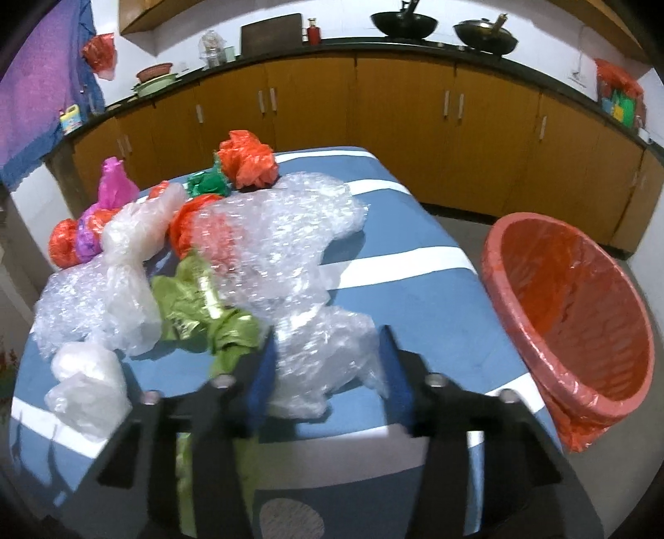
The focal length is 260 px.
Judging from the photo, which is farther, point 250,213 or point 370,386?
point 250,213

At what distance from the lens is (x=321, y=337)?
0.355ft

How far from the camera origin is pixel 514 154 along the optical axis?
76.6 cm

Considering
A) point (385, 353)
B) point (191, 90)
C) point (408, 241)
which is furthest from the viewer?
point (191, 90)

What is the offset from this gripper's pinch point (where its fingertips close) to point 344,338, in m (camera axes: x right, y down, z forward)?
(0.005, -0.007, -0.022)

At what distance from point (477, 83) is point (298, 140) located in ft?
2.600

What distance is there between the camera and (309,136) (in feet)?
3.236

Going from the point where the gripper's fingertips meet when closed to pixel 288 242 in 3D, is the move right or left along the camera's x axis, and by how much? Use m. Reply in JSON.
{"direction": "left", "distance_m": 0.026}

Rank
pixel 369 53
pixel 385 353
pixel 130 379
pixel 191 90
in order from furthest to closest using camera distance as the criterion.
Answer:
1. pixel 191 90
2. pixel 369 53
3. pixel 130 379
4. pixel 385 353

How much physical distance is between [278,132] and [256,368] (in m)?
1.142

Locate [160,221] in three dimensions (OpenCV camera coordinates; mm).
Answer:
(-133, -39, 165)

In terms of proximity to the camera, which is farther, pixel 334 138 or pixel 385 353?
pixel 334 138

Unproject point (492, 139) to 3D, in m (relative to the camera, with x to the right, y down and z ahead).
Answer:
(0.647, -0.523, 0.764)

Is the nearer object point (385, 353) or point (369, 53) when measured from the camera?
point (385, 353)

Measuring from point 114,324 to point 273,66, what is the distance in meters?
1.097

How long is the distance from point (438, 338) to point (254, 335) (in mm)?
112

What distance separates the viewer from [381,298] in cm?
17.6

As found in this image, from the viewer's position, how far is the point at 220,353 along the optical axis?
121 millimetres

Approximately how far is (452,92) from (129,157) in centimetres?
153.8

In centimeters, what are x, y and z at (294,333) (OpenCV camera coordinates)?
(-1.6, 2.8, 11.0)

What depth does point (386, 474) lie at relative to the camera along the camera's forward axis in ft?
0.309

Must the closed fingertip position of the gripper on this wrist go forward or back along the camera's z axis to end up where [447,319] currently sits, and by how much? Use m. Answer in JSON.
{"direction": "forward", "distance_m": 0.029}

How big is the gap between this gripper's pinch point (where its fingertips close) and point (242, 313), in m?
0.050

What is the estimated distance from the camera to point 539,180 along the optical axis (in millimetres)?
787

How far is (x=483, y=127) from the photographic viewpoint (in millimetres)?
747

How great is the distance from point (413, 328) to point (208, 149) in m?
1.374

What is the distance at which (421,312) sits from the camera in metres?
0.165
